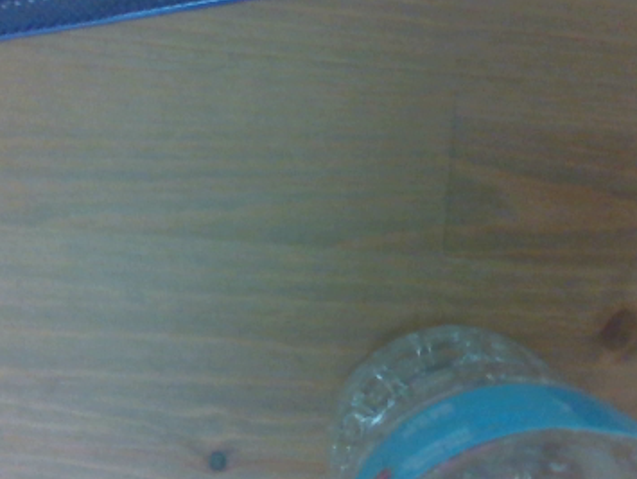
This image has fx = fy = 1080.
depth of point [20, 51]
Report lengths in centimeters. 29.3 cm
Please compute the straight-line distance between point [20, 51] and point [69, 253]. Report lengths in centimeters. 5.7 cm
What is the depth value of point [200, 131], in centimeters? 29.5 cm
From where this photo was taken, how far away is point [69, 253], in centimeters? 29.5 cm
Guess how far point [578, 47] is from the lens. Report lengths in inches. 11.7 in
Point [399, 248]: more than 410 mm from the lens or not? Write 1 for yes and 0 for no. 0
